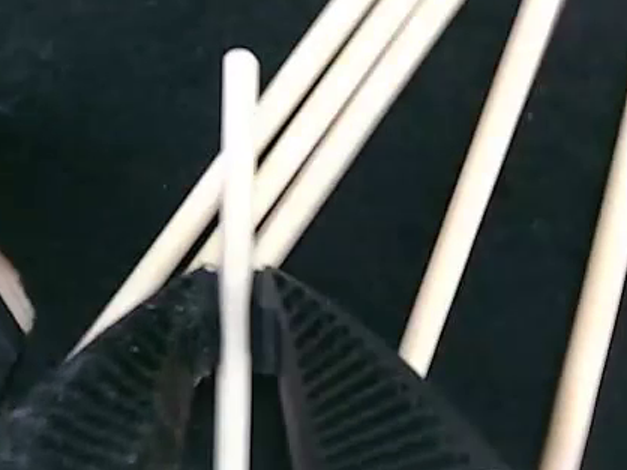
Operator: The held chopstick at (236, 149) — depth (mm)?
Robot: Estimated at 122 mm.
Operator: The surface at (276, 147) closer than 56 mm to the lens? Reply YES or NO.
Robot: NO
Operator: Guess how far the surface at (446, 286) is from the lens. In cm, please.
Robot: It's 12.5 cm away.
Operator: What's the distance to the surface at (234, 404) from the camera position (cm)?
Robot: Depth: 12.8 cm.
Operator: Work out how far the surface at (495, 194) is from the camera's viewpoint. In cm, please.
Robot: Looks like 12.2 cm.
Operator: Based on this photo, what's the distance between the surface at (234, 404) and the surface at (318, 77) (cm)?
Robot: About 6.2 cm, straight-line.
